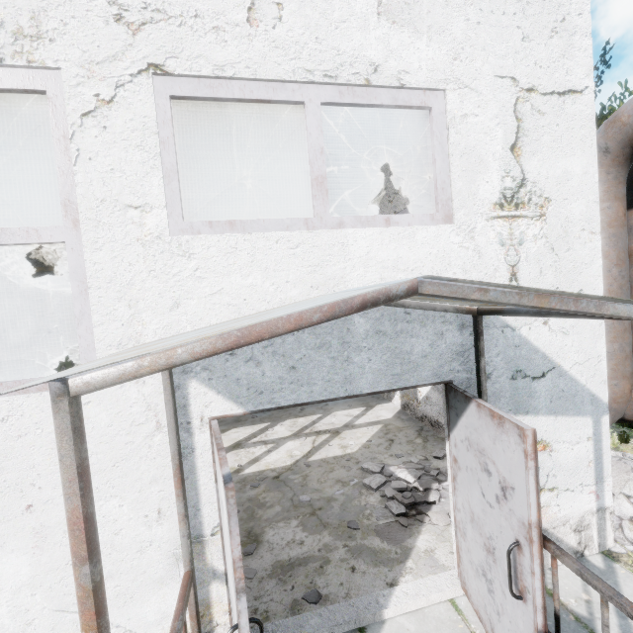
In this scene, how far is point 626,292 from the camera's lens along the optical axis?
4234mm

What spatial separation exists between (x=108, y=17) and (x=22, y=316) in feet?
34.8

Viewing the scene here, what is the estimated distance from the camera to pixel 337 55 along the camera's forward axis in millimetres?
2904

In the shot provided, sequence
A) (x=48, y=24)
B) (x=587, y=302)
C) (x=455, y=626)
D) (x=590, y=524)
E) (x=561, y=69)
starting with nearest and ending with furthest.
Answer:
(x=587, y=302) < (x=48, y=24) < (x=455, y=626) < (x=561, y=69) < (x=590, y=524)

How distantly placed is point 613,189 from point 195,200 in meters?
10.7

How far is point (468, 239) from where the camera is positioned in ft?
10.6

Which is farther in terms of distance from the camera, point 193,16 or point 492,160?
point 492,160

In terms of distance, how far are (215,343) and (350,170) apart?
30.9ft

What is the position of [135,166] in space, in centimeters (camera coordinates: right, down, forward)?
(-148, -122, 258)

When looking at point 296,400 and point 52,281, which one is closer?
point 296,400

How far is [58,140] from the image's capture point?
2498 millimetres

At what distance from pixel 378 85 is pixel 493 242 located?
1.92 meters

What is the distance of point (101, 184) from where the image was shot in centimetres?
254

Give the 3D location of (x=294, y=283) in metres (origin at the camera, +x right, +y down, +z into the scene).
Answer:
(-0.20, -0.30, 2.88)

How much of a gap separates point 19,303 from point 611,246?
1480 centimetres

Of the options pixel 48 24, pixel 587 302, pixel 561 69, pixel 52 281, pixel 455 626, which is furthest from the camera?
pixel 52 281

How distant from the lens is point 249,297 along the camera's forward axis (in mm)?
2803

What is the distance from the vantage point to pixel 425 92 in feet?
10.3

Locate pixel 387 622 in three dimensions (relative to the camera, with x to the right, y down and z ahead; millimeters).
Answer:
(700, 3030, 3133)

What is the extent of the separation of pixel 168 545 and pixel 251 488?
2949 mm

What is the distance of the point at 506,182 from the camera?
10.9 ft

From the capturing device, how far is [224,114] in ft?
20.2

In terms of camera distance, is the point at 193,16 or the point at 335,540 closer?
the point at 193,16
